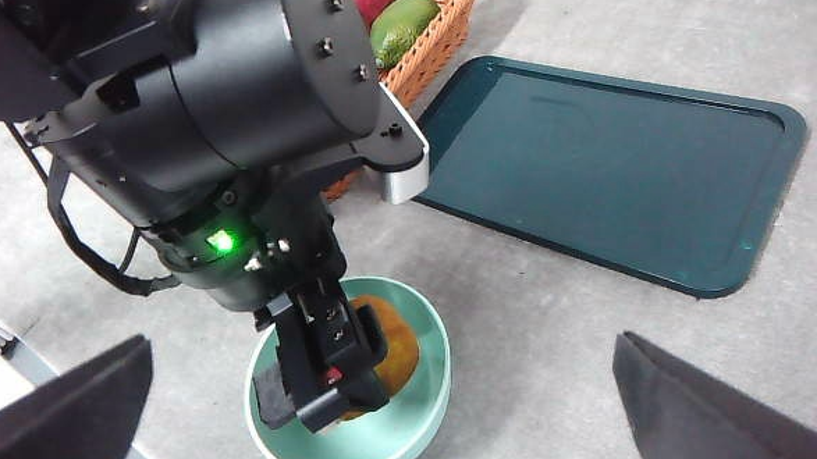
gap between jaw tips and the dark green tray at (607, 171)? Tell me briefly.
Estimated at 36cm.
